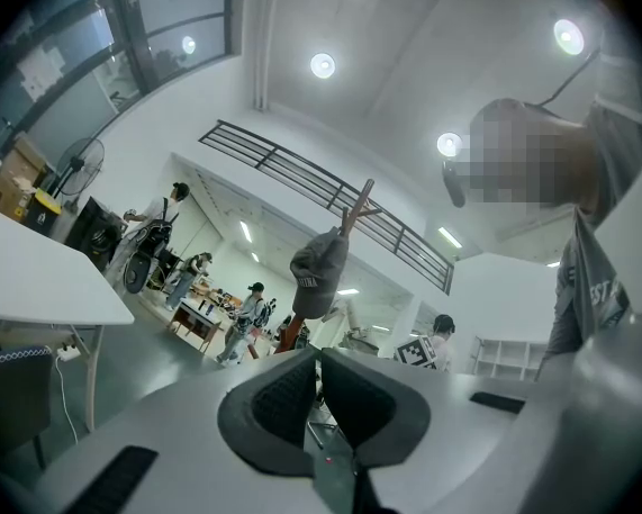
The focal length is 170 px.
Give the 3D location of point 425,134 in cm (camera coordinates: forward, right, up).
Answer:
(290.9, 224.9, 267.3)

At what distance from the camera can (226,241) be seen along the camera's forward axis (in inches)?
262.76

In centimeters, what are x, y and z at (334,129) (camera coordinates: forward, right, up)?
(350.9, 32.4, 301.1)

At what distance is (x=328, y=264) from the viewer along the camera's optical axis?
43.2cm

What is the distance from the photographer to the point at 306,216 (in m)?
2.67

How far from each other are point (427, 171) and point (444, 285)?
8.675 feet

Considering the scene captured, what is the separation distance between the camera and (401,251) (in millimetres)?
3116

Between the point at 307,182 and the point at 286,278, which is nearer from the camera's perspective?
the point at 307,182

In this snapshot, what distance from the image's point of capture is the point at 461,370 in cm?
184.7

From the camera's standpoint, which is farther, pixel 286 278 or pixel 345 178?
pixel 286 278

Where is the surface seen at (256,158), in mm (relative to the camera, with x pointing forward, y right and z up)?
(2903, -1216, 1913)

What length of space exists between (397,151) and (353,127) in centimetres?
113.4

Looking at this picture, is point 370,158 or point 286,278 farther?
point 286,278

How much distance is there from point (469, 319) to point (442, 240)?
8.527ft

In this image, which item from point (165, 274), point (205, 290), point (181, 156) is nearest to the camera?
point (181, 156)

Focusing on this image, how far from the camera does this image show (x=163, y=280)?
2841 mm

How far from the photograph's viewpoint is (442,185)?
3.46 metres

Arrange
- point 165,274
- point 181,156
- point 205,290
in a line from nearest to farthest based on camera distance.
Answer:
1. point 181,156
2. point 165,274
3. point 205,290

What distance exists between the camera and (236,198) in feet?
11.21

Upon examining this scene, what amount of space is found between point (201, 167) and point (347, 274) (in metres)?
3.66

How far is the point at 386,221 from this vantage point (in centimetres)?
318.9

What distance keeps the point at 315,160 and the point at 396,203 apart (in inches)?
77.38

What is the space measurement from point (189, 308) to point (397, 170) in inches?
190.23
